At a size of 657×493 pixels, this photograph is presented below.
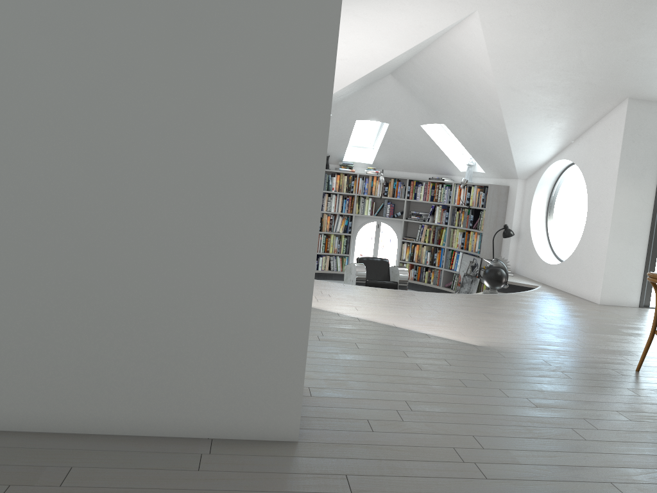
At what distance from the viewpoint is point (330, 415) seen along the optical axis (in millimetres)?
2752

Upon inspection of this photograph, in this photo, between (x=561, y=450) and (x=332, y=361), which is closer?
(x=561, y=450)

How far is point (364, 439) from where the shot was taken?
2533mm

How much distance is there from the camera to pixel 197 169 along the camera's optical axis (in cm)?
229

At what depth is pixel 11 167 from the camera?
7.19 feet

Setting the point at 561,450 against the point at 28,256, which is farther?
the point at 561,450

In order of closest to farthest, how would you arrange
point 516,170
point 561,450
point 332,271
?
point 561,450, point 516,170, point 332,271

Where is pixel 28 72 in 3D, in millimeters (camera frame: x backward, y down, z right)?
(-2168, -597, -1144)

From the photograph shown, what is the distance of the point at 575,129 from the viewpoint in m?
7.37

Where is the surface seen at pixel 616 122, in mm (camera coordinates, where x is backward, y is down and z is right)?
(-6793, -1279, 3445)

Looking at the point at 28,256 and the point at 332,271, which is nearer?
the point at 28,256

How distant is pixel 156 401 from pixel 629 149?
6282 millimetres

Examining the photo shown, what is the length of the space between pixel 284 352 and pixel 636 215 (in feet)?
19.2

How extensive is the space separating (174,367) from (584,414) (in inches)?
87.5

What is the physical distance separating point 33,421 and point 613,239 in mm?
6434

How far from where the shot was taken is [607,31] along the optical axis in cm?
554

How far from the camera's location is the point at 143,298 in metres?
2.30

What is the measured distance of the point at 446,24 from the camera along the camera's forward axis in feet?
18.2

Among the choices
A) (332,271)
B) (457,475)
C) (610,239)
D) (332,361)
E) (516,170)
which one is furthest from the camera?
(332,271)

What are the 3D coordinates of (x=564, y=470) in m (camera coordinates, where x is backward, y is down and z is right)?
(-2.43, 1.03, 1.01)

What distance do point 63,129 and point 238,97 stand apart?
69cm

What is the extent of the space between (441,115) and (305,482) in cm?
738

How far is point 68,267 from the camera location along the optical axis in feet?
7.40
